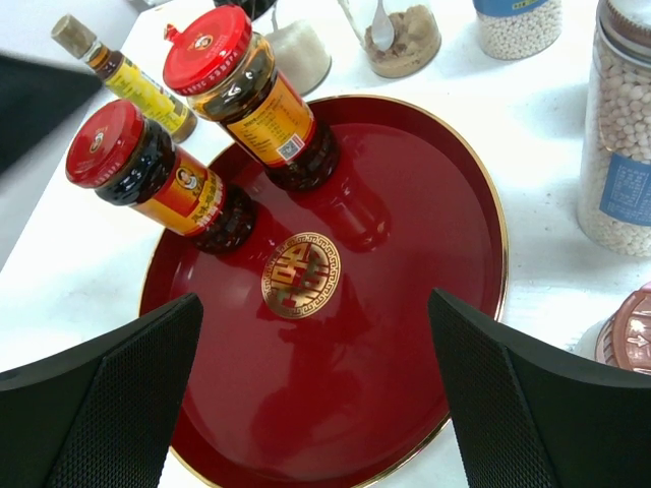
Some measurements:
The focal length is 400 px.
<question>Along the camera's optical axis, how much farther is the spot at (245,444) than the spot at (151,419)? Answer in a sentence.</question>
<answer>Depth difference is 6.6 inches.</answer>
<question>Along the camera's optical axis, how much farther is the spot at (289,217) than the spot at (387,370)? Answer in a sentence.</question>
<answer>Depth difference is 3.5 inches.</answer>
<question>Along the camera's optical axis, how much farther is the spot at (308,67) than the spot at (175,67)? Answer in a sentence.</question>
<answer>Depth difference is 5.0 inches.</answer>
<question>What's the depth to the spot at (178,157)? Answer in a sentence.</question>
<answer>I'd estimate 11.1 inches.</answer>
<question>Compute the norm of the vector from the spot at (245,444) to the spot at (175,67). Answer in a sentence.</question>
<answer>I get 9.9 inches.</answer>
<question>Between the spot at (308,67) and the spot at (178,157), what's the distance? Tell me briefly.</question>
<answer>Estimated: 6.5 inches.</answer>
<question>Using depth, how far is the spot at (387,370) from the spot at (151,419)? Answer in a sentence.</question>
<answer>That's roughly 6.7 inches.</answer>
